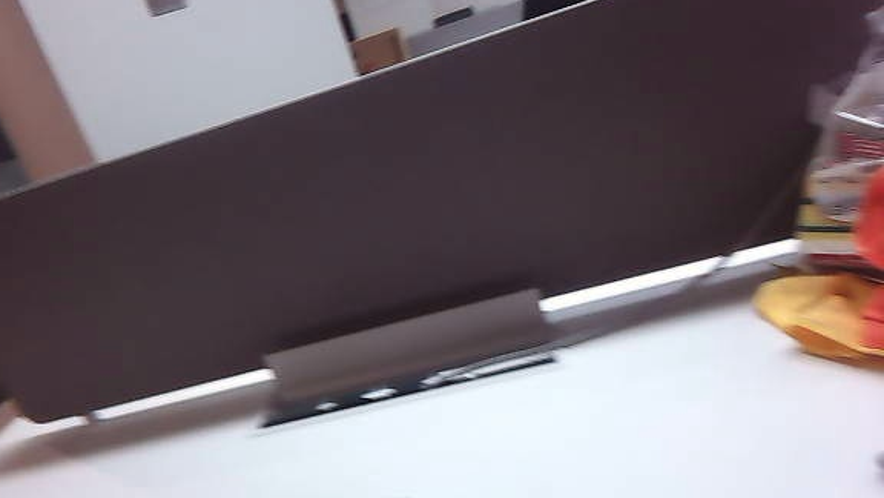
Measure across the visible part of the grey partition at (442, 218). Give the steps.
Physical span ≈ 29.3 cm
Edges: (394, 68), (470, 302)
Apparent span = √((470 - 394)² + (302 - 68)²) = 246 px
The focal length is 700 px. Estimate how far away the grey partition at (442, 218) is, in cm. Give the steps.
Depth = focal length × physical span / apparent span = 700 × 29.3 / 246 = 83.4 cm
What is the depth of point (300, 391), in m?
0.922
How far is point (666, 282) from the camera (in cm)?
87.7
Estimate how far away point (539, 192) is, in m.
0.810
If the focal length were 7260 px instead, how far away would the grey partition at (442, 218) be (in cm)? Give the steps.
Depth = focal length × physical span / apparent span = 7260 × 29.3 / 246 = 864.7 cm
